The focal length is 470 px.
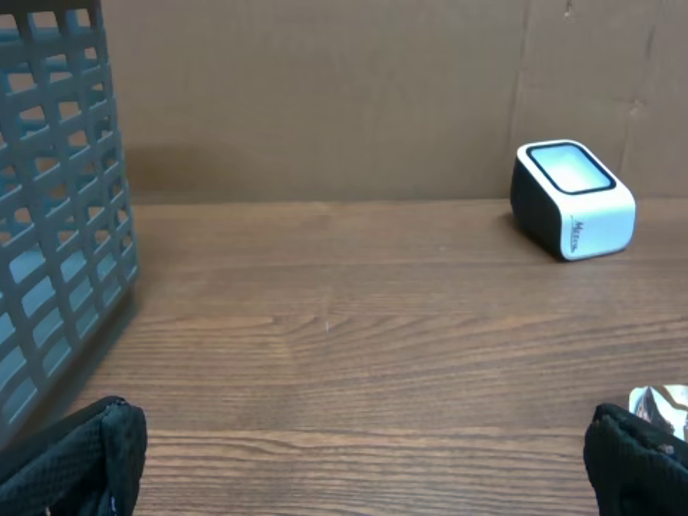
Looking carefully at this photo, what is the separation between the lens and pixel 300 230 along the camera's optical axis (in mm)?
556

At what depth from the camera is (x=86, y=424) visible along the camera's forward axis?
81 mm

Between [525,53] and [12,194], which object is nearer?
[12,194]

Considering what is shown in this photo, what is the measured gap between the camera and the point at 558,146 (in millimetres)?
507

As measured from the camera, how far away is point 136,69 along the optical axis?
1.927 ft

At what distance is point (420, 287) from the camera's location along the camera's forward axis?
439mm

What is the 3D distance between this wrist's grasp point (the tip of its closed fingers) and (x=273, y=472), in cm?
20.8

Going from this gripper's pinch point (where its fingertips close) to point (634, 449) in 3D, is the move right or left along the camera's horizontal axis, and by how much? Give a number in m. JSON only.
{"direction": "right", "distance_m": 0.047}

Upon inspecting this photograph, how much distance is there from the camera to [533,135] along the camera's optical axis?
575mm

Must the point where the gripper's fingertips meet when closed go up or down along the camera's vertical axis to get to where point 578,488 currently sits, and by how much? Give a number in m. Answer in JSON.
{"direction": "down", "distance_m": 0.096}

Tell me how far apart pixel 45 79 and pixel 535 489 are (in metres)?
0.364

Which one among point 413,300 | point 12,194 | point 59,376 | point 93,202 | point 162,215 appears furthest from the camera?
point 162,215

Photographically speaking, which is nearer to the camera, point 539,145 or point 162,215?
point 539,145

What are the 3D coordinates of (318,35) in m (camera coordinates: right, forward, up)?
(-0.029, 0.546, 0.261)

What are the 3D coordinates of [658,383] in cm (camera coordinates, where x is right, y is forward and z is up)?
(22.3, 31.8, -8.9)

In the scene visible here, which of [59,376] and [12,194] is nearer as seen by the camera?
[12,194]

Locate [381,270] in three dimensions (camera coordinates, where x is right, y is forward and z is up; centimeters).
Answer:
(3.9, 46.8, -1.2)

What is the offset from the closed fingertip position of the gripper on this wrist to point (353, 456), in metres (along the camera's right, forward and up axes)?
(0.003, 0.187, -0.087)

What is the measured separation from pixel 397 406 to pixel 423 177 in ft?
1.225

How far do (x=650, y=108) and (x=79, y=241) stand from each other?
0.616 meters

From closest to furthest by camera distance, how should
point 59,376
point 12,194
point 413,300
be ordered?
point 12,194
point 59,376
point 413,300

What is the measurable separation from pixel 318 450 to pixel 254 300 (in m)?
0.179

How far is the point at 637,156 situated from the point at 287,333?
0.496m

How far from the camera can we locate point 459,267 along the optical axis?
0.466 metres

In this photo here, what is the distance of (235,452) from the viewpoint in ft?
0.950

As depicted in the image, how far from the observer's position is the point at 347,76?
565 millimetres

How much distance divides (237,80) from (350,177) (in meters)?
0.185
